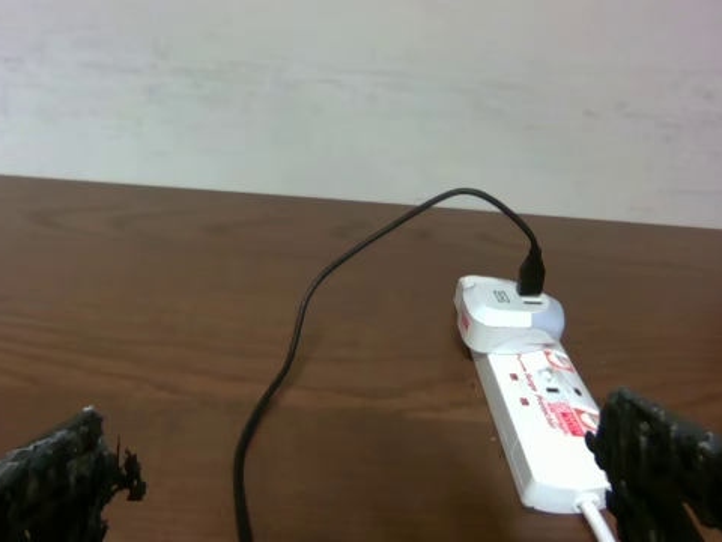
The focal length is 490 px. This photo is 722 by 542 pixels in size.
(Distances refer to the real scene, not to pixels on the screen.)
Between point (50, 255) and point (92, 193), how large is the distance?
0.153 meters

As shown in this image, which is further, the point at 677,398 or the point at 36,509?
the point at 677,398

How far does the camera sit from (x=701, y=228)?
654 mm

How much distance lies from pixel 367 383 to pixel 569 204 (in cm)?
42.1

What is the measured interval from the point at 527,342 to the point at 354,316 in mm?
140

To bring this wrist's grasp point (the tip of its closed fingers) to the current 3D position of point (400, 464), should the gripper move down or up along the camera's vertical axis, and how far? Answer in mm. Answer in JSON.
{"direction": "down", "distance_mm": 81}

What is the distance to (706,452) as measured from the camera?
67 mm

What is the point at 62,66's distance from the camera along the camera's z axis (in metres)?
0.535

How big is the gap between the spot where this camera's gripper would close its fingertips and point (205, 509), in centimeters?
20.0

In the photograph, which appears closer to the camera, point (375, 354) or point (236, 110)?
point (375, 354)

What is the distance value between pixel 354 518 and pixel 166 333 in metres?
0.204

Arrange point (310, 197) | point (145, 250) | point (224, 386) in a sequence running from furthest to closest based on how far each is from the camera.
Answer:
point (310, 197) > point (145, 250) > point (224, 386)

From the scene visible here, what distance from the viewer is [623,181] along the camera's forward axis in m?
0.620

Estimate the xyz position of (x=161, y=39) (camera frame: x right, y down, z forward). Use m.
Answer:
(-0.220, -0.255, 0.524)

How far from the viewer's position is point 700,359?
1.347ft

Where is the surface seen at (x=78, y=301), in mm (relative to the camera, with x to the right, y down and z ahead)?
(-236, 26, 396)

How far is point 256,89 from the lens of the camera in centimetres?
55.4

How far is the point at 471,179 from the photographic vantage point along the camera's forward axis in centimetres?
61.6

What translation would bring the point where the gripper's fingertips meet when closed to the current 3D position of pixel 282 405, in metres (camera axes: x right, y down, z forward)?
(-0.048, 0.055, 0.227)

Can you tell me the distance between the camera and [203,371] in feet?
1.121

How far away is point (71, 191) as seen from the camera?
0.576 meters

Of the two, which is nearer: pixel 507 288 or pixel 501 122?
pixel 507 288

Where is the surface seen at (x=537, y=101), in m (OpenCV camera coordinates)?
(0.202, -0.194, 0.568)

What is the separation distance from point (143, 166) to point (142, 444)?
41.7 cm

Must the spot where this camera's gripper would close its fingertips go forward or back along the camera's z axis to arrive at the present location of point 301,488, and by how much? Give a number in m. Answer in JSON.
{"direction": "forward", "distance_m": 0.177}

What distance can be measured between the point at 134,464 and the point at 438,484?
173 mm

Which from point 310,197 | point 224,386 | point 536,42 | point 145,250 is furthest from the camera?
point 310,197
